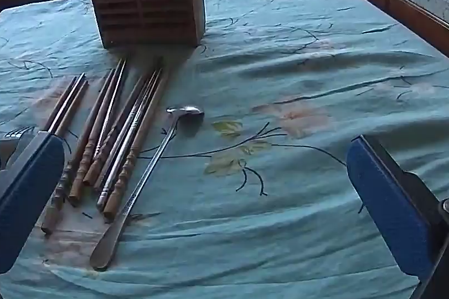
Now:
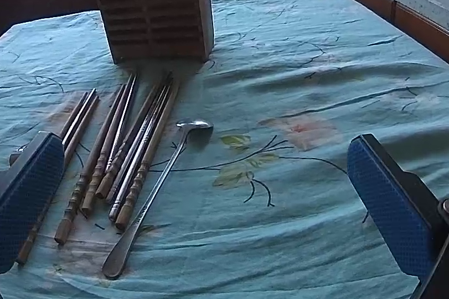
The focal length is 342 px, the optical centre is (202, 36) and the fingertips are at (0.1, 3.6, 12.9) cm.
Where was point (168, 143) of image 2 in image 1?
[158, 129]
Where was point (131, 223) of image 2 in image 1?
[120, 212]
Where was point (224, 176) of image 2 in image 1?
[216, 163]
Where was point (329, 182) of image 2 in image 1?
[324, 171]
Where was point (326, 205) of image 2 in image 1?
[321, 195]
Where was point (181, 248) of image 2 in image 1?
[172, 239]
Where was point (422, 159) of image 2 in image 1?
[418, 149]
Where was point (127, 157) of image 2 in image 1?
[115, 144]
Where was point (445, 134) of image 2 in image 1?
[441, 125]
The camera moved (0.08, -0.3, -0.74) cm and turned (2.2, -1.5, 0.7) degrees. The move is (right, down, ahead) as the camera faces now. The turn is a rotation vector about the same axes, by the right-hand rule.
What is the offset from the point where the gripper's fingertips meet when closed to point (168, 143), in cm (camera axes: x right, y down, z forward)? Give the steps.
In image 1: (158, 129)
Lens distortion: small
Without the rotation = (158, 129) rotated by (-2.2, 1.5, -0.7) degrees = (168, 143)
Shift in x = 168 - 168 = 0 px, too small to triangulate
Depth by eye ~ 28.4 cm
Right of the camera ~ -2.9 cm
Down from the camera ~ 9.3 cm
Offset = (right, down, depth) - fingertips = (-2.9, 9.3, 28.4) - (0.1, 3.6, 12.9) = (-3.0, 5.7, 15.5) cm
Between the fingers? no
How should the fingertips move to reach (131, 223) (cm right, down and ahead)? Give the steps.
In image 1: (120, 212)
Lens distortion: too large to triangulate
Depth by eye ~ 19.6 cm
Right of the camera ~ -4.6 cm
Down from the camera ~ 12.3 cm
Offset = (right, down, depth) - fingertips = (-4.6, 12.3, 19.6) - (0.1, 3.6, 12.9) = (-4.7, 8.7, 6.7) cm
Between the fingers? no
